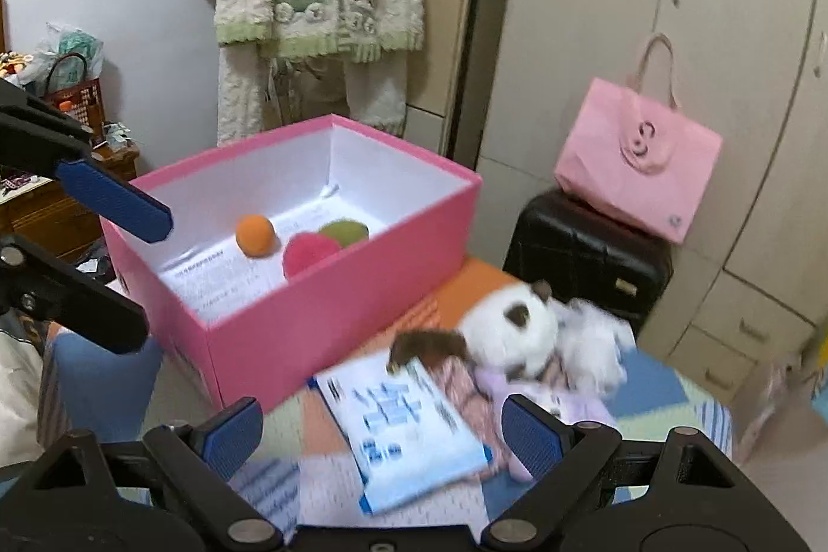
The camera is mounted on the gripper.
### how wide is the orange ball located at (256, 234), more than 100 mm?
No.

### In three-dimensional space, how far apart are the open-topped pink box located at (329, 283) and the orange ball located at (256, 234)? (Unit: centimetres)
17.8 cm.

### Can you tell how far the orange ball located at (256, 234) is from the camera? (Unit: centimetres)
43.2 cm.

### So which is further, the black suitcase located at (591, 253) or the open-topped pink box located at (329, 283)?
The black suitcase.

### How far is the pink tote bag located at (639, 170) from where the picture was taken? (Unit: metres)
0.774 m.

